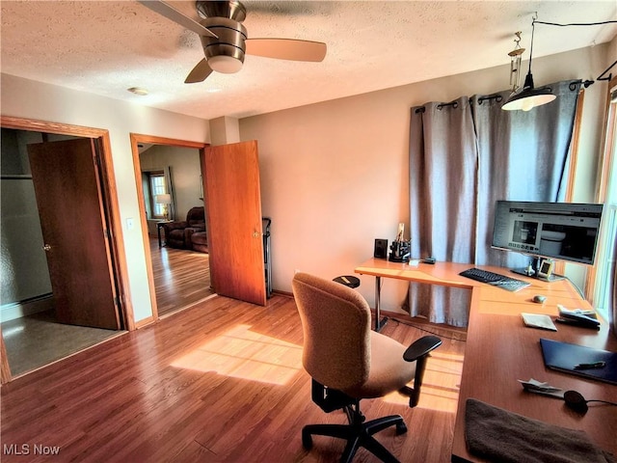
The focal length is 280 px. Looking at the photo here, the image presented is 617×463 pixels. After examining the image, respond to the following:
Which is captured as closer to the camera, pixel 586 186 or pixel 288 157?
pixel 586 186

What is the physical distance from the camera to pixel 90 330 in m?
3.05

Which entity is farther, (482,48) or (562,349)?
(482,48)

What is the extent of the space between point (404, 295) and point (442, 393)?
3.65 ft

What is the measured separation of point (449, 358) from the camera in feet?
7.84

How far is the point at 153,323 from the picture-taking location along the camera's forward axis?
125 inches

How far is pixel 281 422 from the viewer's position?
5.92 feet

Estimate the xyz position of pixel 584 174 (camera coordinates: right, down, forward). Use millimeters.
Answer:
(2072, -430, 2119)

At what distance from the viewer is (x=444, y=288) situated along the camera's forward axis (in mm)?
2703

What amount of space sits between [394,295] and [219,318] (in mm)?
1991

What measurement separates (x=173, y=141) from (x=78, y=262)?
1677 mm

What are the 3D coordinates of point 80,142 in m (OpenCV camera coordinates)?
(-2.22, -0.87, 2.76)

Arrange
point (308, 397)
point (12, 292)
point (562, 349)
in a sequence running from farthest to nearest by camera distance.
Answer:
point (12, 292), point (308, 397), point (562, 349)

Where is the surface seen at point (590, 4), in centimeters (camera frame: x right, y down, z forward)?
(155, -125, 155)

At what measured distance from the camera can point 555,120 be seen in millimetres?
2117

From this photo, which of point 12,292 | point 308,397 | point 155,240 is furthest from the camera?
point 155,240

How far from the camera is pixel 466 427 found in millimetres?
821

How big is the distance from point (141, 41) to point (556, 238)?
9.85 ft

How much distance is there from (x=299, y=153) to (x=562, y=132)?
2421 millimetres

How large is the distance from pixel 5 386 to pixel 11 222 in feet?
7.07

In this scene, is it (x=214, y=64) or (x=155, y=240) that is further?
(x=155, y=240)

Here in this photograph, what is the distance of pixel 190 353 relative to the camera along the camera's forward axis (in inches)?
102

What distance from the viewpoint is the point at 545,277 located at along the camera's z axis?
2.03m
